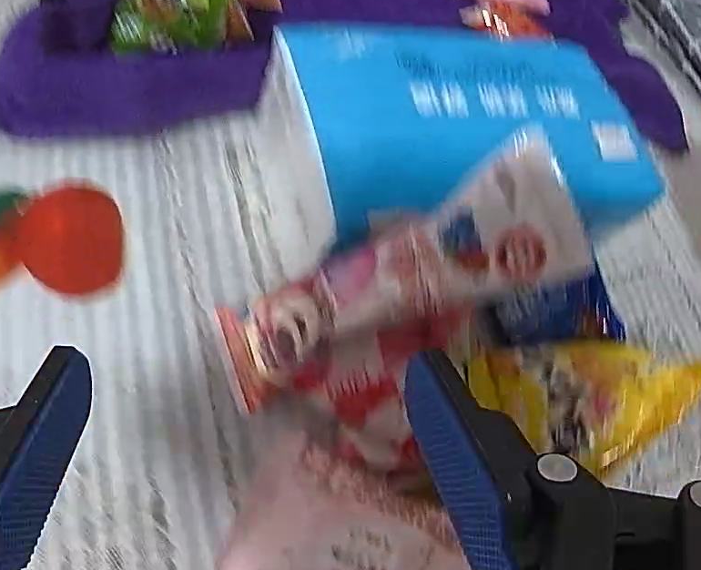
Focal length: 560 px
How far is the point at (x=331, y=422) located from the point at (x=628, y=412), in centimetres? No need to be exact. 10 cm
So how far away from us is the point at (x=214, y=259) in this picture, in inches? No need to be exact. 8 in
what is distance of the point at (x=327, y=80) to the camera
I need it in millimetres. 178 mm
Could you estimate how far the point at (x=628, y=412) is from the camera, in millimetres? 163 mm
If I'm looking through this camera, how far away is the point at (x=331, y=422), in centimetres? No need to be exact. 19 cm
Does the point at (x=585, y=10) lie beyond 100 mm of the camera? yes
